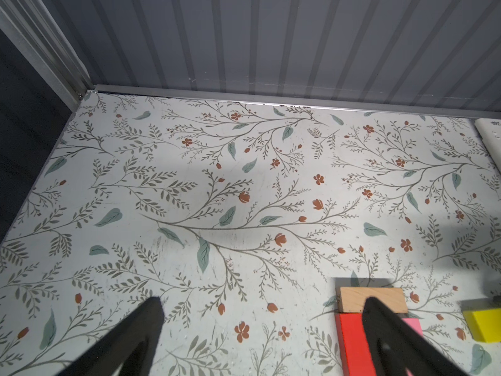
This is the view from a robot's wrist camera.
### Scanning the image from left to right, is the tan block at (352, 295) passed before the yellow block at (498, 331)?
Yes.

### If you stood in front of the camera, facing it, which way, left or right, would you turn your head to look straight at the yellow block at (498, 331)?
Left.

